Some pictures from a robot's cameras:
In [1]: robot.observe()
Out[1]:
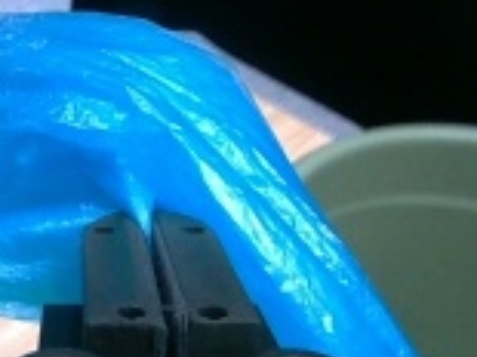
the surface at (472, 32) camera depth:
1.34 meters
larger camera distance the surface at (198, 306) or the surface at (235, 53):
the surface at (235, 53)
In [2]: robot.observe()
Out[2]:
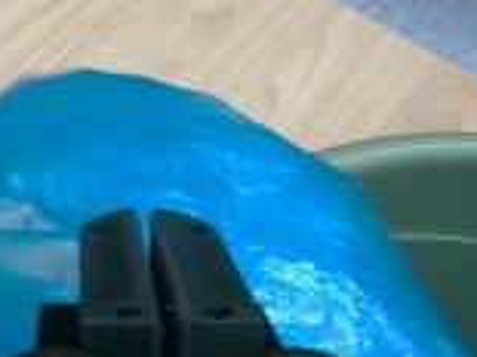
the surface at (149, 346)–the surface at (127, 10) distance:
0.42 meters
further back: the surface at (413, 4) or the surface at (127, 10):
the surface at (413, 4)
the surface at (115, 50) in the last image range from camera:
0.45 meters
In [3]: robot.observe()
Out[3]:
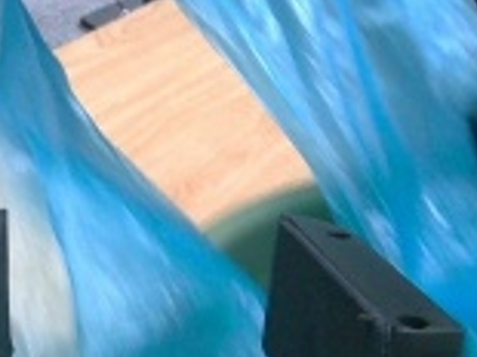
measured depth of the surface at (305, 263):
0.10 meters
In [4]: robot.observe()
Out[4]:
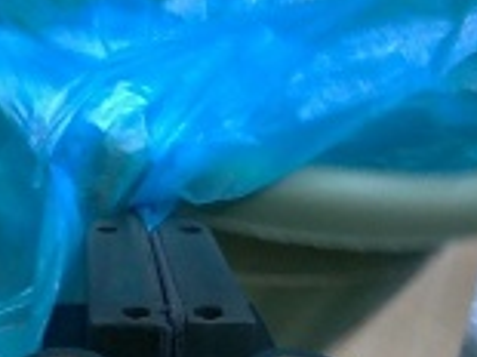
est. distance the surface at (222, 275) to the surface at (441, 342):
0.34 meters
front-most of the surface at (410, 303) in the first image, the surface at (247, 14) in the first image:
the surface at (410, 303) in the first image
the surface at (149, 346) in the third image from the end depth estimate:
0.08 meters
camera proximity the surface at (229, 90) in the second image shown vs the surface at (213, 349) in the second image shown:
the surface at (213, 349) in the second image shown
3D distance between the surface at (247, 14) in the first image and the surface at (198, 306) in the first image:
1.57 meters
